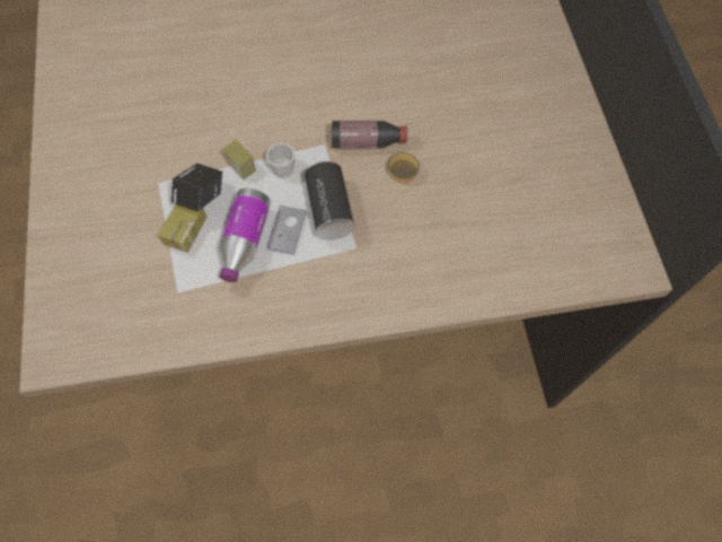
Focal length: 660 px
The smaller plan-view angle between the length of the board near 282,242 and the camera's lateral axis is 78 degrees.
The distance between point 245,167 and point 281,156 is 7.1 cm.
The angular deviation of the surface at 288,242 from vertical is 89 degrees.
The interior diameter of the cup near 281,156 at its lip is 4.4 cm.
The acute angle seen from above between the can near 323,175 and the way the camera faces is 12 degrees.
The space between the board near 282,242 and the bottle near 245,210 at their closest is 1.6 cm.
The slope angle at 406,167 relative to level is 1 degree.
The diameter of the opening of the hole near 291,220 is 2.4 cm.
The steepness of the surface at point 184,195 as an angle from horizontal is 55 degrees.
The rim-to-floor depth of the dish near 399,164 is 1.6 cm.
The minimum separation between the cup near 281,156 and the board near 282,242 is 5.7 cm.
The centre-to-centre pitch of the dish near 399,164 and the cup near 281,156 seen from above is 21.5 cm.
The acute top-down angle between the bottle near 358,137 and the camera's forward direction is 89 degrees.
